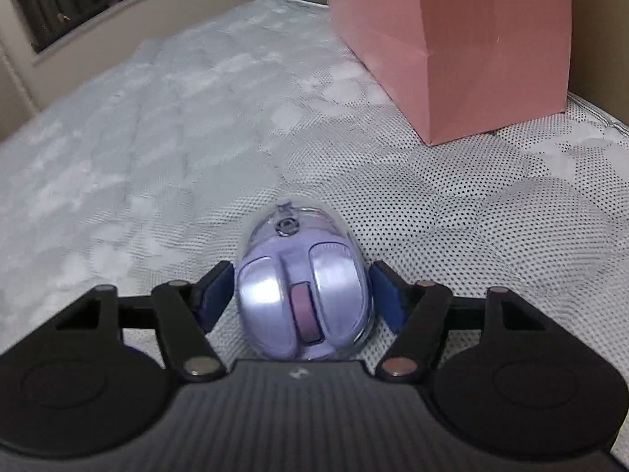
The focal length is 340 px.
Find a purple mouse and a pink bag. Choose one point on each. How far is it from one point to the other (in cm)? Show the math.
Purple mouse: pixel (304, 291), depth ≈ 11.3 cm
Pink bag: pixel (449, 7), depth ≈ 15.2 cm
Offset in the image plane ≈ 15.8 cm
Depth offset = 15.2 - 11.3 = 3.9 cm
Straight-line distance = √(offset in the image plane² + depth offset²) = √(15.8² + 3.9²) = 16.3 cm
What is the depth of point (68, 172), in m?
0.392
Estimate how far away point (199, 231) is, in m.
0.219
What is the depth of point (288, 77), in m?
0.372
